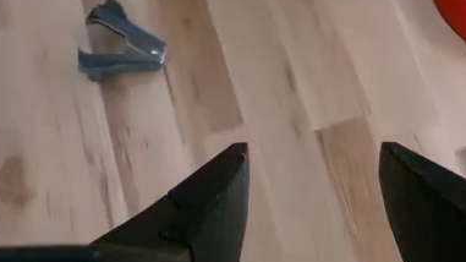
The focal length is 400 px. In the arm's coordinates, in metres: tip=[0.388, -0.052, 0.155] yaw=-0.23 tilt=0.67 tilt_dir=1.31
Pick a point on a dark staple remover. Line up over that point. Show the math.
Dark staple remover: at (146, 50)
Spot straight below the gripper: (291, 193)
Error right in the picture ≈ -0.100 m
Error up in the picture ≈ 0.092 m
Picture right, in the arm's axes = (cos(yaw), sin(yaw)) = (cos(-0.23), sin(-0.23)) = (0.974, -0.228)
Picture up, in the arm's axes = (-sin(yaw), cos(yaw)) = (0.228, 0.974)
Move = error right × picture right + error up × picture up = -0.100 × (0.974, -0.228) + 0.092 × (0.228, 0.974) = (-0.076, 0.112) m
New position = tip + move = (0.388, -0.052) + (-0.076, 0.112) = (0.312, 0.060) m
Distance to move = √((-0.076)² + 0.112²) = 0.135 m
Lined up before the move (within 0.02 m)? 0.135 ≥ 0.02, so no
